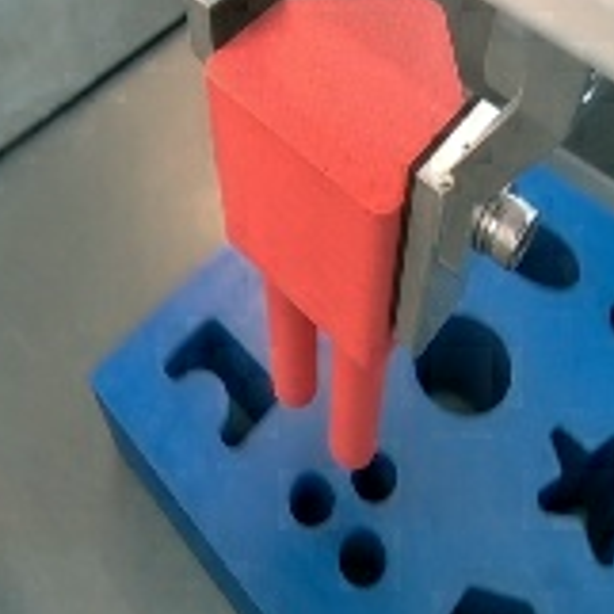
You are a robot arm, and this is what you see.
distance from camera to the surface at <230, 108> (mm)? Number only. 127
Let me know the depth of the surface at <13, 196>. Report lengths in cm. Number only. 39.9
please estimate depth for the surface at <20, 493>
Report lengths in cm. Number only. 29.2
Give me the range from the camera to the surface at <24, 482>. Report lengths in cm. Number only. 29.5
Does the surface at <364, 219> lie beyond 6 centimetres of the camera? yes
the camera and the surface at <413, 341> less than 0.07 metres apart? no
